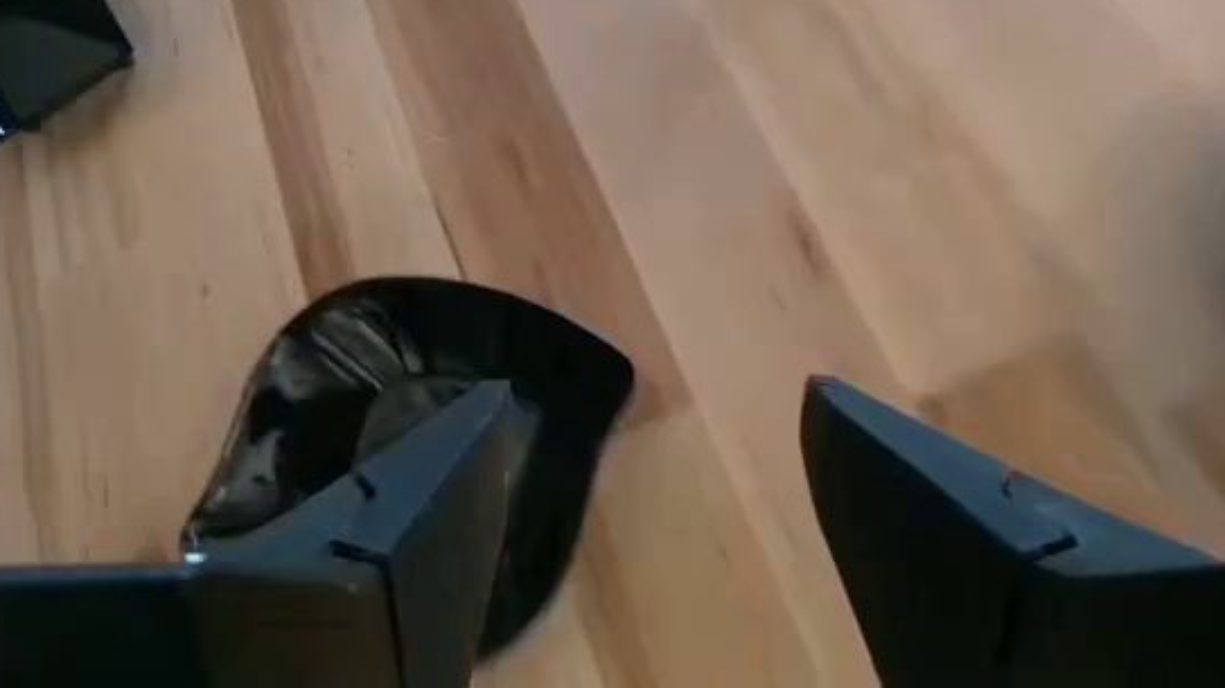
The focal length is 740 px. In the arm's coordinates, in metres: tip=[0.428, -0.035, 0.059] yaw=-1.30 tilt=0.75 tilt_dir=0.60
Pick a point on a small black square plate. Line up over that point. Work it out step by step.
Small black square plate: at (12, 21)
Spot straight below the gripper: (725, 455)
Offset right in the picture ~ -0.225 m
Offset up in the picture ~ 0.146 m
Picture right, in the arm's axes = (cos(yaw), sin(yaw)) = (cos(-1.30), sin(-1.30)) = (0.267, -0.964)
Picture up, in the arm's axes = (-sin(yaw), cos(yaw)) = (0.964, 0.267)
Move = offset right * picture right + offset up * picture up = -0.225 * (0.267, -0.964) + 0.146 * (0.964, 0.267) = (0.081, 0.256) m
New position = tip + move = (0.428, -0.035) + (0.081, 0.256) = (0.509, 0.221) m
Distance to move = sqrt(0.081**2 + 0.256**2) = 0.269 m
Already lined up (within 0.02 m)? 0.269 >= 0.02, so no
